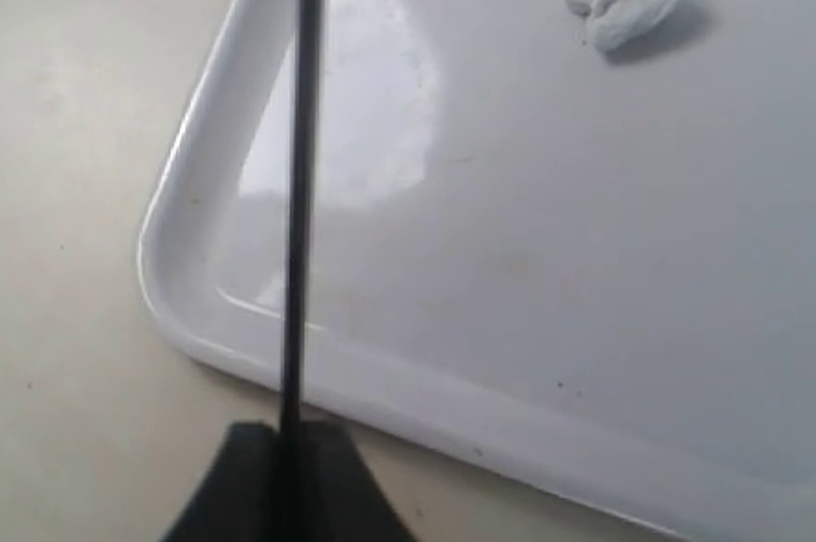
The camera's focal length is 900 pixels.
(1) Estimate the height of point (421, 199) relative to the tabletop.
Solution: It's 0.0 cm up.
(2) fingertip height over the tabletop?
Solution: The drop is 10.2 cm.
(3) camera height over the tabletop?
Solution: The camera is at 22.0 cm.
